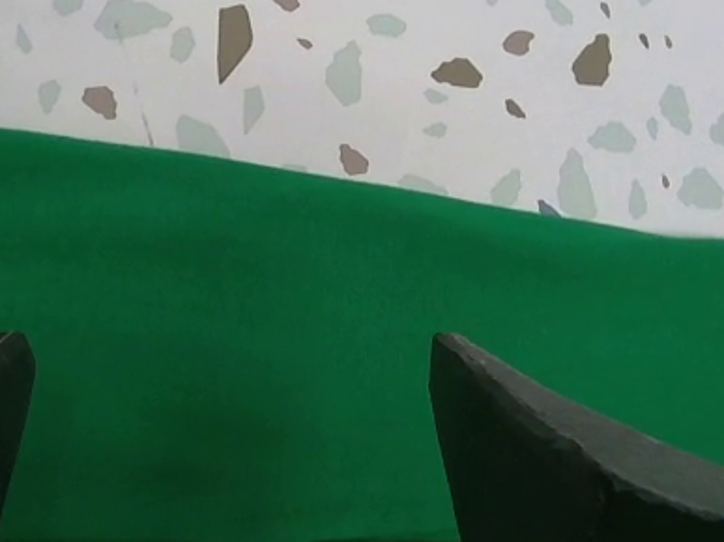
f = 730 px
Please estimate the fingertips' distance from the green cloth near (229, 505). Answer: about 6.5 centimetres
